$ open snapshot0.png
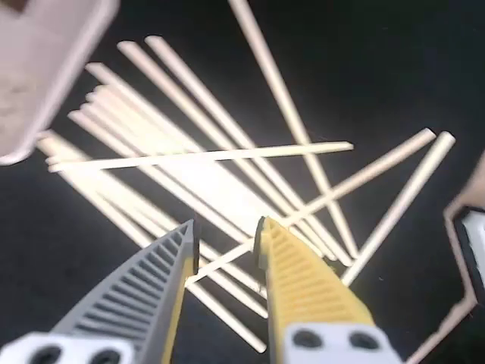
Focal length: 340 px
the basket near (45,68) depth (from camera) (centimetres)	24.5
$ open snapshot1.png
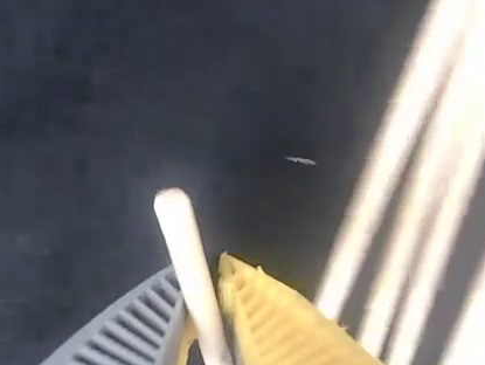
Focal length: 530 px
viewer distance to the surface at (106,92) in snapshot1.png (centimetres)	12.5
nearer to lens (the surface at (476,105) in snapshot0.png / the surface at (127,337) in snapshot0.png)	surface at (127,337) in snapshot0.png
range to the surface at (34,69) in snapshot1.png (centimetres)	12.3
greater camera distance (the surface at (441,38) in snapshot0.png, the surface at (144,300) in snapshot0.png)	surface at (441,38) in snapshot0.png
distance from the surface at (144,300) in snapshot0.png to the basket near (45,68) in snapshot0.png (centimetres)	21.9
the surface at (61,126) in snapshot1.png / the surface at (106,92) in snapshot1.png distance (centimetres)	1.4
